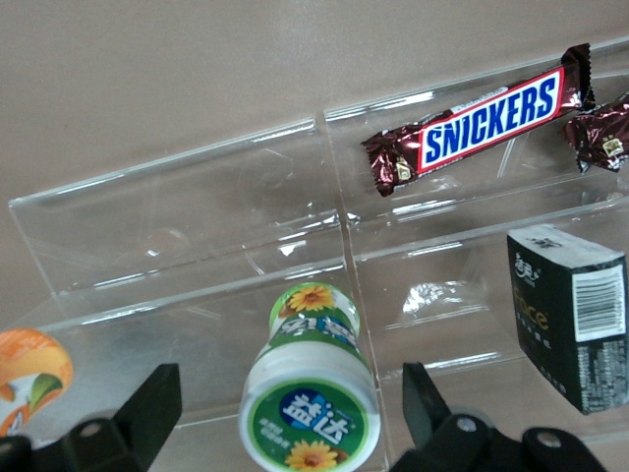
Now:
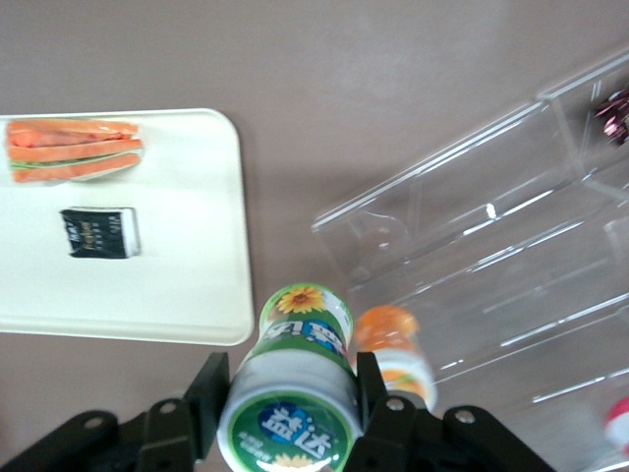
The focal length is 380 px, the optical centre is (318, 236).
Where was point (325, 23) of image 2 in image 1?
out of view
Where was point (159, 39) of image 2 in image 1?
out of view
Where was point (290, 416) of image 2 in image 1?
moved
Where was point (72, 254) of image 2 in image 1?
out of view
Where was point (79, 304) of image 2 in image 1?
out of view
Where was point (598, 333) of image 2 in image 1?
hidden
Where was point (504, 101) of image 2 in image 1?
[284, 107]
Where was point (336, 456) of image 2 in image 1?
moved
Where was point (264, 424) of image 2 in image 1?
moved
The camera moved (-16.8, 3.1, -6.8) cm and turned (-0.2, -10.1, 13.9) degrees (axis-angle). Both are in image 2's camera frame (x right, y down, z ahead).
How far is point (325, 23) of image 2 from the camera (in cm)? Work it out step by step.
In image 1: out of view, so can't triangulate
Estimated depth ≈ 34.7 cm
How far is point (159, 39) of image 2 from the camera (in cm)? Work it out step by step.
In image 1: out of view, so can't triangulate
Estimated depth ≈ 37.1 cm
